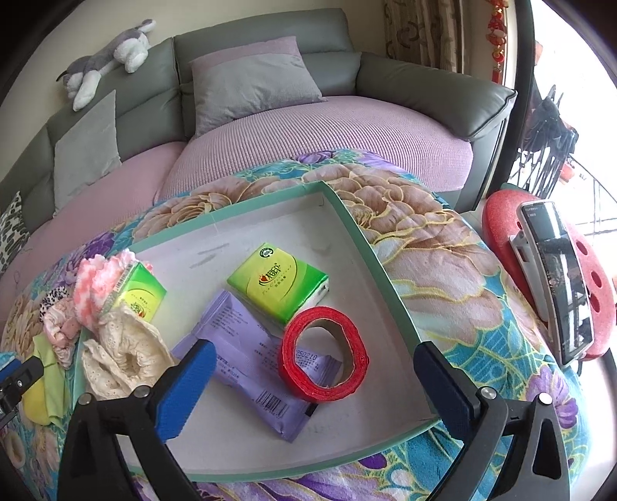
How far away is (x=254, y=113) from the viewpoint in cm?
58.2

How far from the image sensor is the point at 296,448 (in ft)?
0.389

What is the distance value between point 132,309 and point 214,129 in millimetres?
617

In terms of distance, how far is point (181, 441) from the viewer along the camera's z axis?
0.397 ft

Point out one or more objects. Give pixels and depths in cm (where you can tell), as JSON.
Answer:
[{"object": "phone", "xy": [555, 277]}, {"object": "red stool", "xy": [497, 219], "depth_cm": 23.7}, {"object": "plush dog", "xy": [108, 58]}, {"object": "teal-rimmed tray", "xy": [366, 247], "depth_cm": 17.6}, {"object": "red tape roll", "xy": [289, 347], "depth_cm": 12.8}, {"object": "purple packet", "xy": [238, 338], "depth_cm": 14.3}]

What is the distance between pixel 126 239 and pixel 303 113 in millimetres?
501

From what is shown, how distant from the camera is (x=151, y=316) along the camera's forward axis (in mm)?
184

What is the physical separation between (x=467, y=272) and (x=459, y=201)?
63.8 cm

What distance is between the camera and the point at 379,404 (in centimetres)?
13.0

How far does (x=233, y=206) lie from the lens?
22.7cm

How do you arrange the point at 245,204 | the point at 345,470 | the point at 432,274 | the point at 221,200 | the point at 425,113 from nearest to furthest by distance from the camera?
the point at 345,470
the point at 432,274
the point at 245,204
the point at 221,200
the point at 425,113

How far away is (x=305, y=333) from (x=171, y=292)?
143 mm

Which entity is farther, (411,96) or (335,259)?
(411,96)

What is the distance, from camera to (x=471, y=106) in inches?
16.47

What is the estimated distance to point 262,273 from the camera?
0.173 meters

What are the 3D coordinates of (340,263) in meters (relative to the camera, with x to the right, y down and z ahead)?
(0.024, -0.008, 0.200)

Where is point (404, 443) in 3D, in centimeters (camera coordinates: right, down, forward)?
(5.8, 10.8, 11.2)

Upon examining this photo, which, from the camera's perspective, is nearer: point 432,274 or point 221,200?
point 432,274
